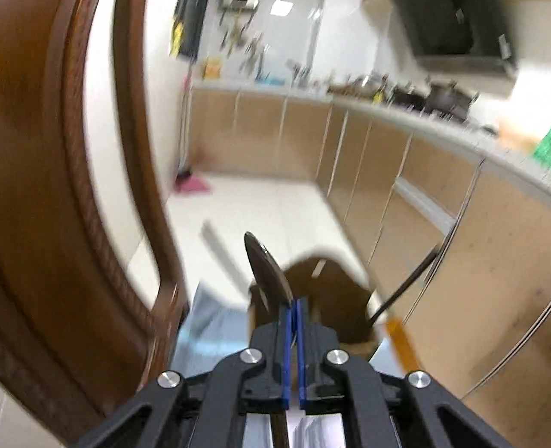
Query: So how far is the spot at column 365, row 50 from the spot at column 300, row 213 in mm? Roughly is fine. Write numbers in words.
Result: one thousand five hundred seventy-six millimetres
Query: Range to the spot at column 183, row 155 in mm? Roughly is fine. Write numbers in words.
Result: one thousand seven hundred eighty-nine millimetres
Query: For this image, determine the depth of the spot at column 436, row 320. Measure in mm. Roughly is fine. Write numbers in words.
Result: seven hundred nine millimetres
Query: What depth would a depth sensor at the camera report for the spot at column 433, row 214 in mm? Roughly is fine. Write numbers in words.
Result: seven hundred seventy-two millimetres
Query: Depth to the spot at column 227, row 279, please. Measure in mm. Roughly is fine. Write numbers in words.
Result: one thousand one hundred thirty-five millimetres
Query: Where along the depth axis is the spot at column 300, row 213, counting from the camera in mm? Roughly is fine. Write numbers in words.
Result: one thousand seven hundred seventy-three millimetres
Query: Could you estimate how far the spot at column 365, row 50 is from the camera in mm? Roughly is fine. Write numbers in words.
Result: one thousand eight hundred fifty-two millimetres
